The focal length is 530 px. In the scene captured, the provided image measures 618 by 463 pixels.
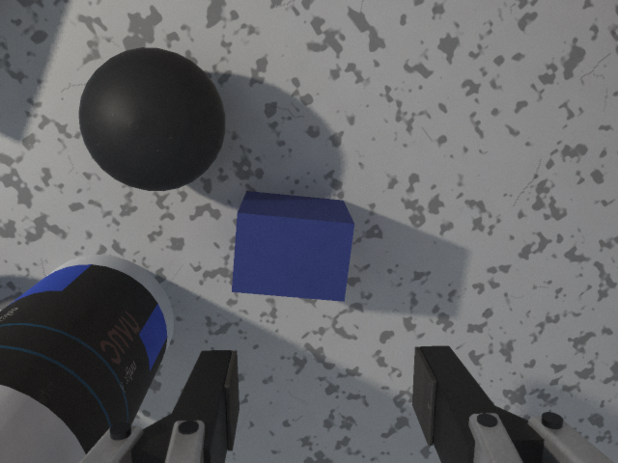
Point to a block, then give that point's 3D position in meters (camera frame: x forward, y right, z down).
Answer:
(293,246), at (0.212, -0.006, 0.006)

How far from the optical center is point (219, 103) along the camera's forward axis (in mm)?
209

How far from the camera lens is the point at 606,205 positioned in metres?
0.26

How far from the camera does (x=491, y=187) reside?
25.5 centimetres

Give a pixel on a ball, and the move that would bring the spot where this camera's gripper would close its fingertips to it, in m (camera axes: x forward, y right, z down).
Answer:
[152, 119], offset (0.023, -0.061, -0.085)

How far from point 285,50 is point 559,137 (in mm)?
135

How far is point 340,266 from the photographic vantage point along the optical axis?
214 millimetres

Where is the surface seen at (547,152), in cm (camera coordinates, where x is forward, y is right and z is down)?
(25.2, 11.4, -3.8)

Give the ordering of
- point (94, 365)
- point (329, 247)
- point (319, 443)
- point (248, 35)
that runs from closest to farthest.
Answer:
point (94, 365) < point (329, 247) < point (248, 35) < point (319, 443)

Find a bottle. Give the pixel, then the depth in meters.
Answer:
[78,357], 0.177 meters

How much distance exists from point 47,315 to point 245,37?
0.14 metres

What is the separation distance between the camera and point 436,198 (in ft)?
0.84

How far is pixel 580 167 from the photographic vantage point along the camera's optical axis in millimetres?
254

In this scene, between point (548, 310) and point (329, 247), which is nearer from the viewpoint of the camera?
point (329, 247)

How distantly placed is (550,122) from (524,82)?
0.077 feet

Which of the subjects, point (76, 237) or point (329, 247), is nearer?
point (329, 247)

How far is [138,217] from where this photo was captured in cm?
25.3

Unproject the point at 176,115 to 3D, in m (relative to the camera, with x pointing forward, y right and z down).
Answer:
(0.190, -0.048, -0.042)

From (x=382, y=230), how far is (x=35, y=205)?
0.17 meters

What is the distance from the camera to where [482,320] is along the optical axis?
27.4 centimetres
